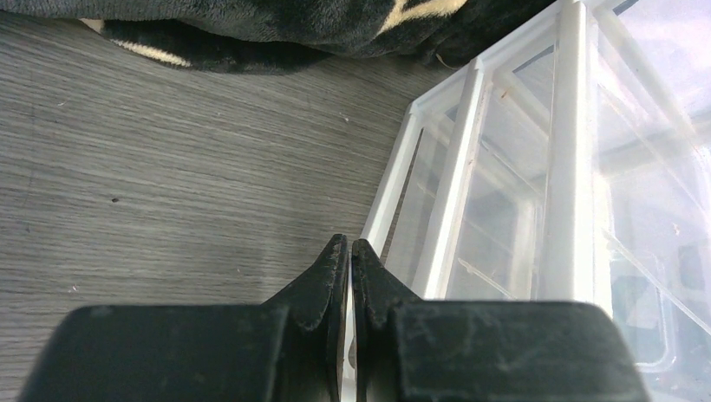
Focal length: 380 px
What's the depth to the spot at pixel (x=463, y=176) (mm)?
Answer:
roughly 196 millimeters
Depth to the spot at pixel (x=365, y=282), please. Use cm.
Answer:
roughly 9.5 centimeters
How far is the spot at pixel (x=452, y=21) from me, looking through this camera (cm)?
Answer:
roughly 24.8 centimeters
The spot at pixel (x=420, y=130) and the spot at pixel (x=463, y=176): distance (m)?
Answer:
roughly 0.107 meters
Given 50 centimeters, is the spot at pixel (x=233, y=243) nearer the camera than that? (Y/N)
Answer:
Y
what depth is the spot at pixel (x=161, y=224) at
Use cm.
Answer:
roughly 18.2 centimeters
